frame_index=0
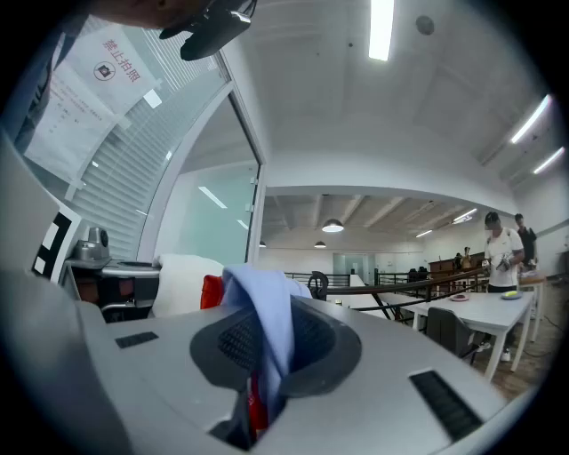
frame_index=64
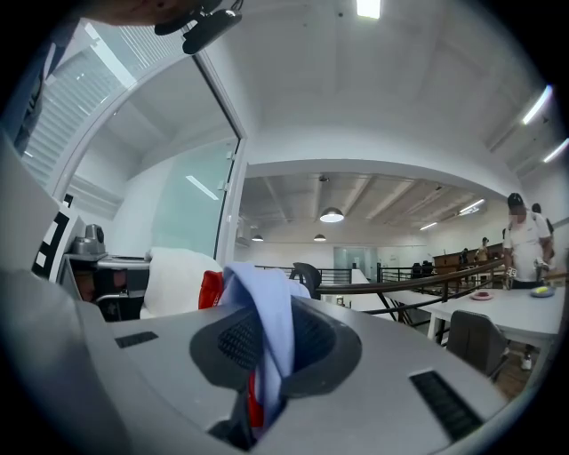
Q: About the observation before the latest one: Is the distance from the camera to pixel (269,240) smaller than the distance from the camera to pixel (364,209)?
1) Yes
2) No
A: 2) No
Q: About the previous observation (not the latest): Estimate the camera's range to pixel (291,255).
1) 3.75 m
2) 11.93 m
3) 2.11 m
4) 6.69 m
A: 4) 6.69 m
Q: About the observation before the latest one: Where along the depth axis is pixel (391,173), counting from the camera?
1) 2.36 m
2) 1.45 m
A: 2) 1.45 m
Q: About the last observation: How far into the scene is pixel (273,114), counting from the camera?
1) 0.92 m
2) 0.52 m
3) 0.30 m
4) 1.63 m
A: 4) 1.63 m
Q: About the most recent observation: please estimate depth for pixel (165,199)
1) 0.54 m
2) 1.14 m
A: 2) 1.14 m
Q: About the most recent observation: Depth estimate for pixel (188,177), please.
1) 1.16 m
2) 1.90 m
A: 1) 1.16 m
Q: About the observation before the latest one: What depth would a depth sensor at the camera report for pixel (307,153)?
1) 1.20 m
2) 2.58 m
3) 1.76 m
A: 3) 1.76 m
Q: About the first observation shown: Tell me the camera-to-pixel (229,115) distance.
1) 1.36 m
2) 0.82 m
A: 2) 0.82 m
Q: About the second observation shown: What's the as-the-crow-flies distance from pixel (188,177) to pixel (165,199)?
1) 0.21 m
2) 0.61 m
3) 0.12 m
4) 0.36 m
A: 4) 0.36 m
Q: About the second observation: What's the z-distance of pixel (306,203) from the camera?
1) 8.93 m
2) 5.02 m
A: 2) 5.02 m
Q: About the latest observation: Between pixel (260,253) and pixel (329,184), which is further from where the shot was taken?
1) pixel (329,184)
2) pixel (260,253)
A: 2) pixel (260,253)
